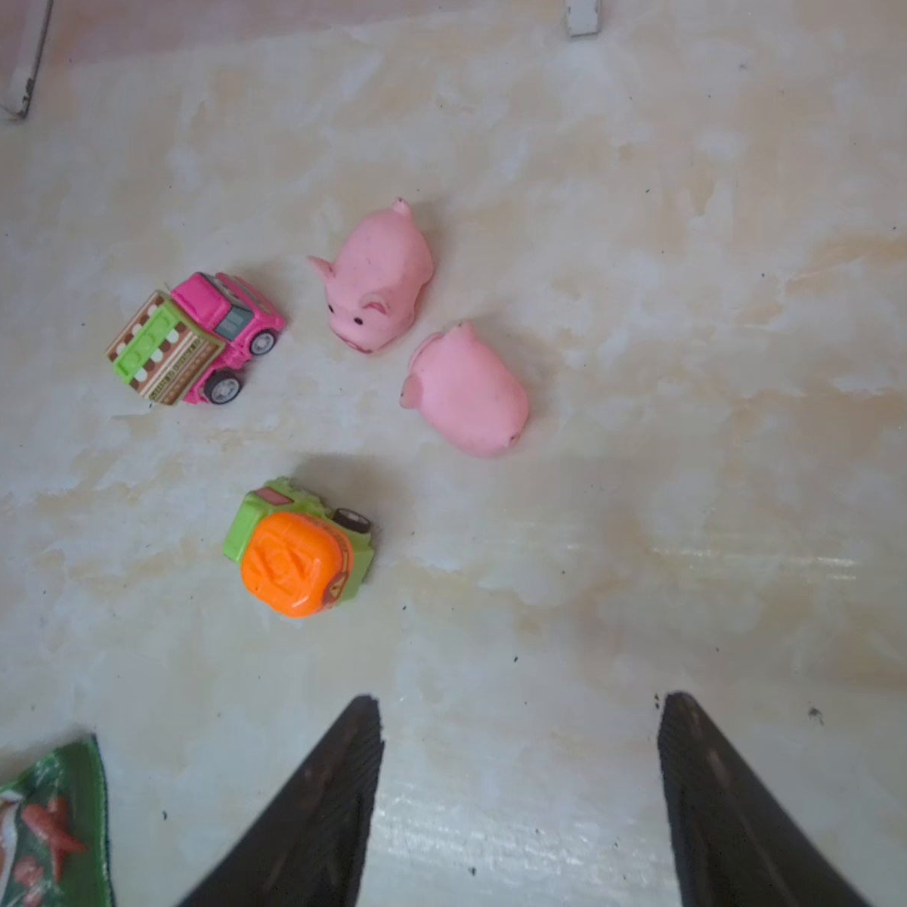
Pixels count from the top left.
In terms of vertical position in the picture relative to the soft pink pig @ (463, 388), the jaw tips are further down.
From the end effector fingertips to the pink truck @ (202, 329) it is 162 millimeters.
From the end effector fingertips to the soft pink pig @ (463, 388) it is 92 millimeters.
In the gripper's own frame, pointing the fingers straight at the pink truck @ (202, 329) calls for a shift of 109 millimeters to the left and 37 millimeters up.
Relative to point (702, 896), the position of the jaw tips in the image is higher.
